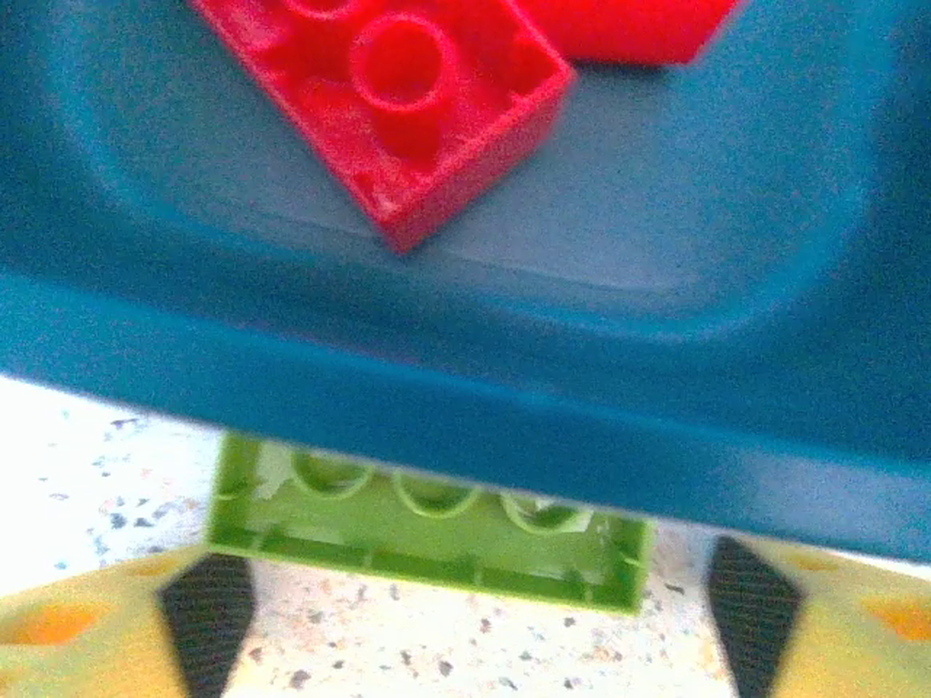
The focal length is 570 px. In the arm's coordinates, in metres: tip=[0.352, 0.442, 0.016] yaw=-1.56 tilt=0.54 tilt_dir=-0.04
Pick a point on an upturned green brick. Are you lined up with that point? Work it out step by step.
Upturned green brick: at (429, 531)
Going straight down, the gripper lands at: (476, 566)
Offset right in the picture ~ -0.007 m
Offset up in the picture ~ 0.007 m
Picture right, in the arm's axes = (cos(yaw), sin(yaw)) = (cos(-1.56), sin(-1.56)) = (0.011, -1.000)
Picture up, in the arm's axes = (-sin(yaw), cos(yaw)) = (1.000, 0.011)
Move = offset right * picture right + offset up * picture up = -0.007 * (0.011, -1.000) + 0.007 * (1.000, 0.011) = (0.007, 0.007) m
Target = tip + move = (0.352, 0.442) + (0.007, 0.007) = (0.359, 0.449) m
Length of the move = sqrt(0.007**2 + 0.007**2) = 0.010 m
Lined up (within 0.02 m)? 0.010 < 0.02, so yes
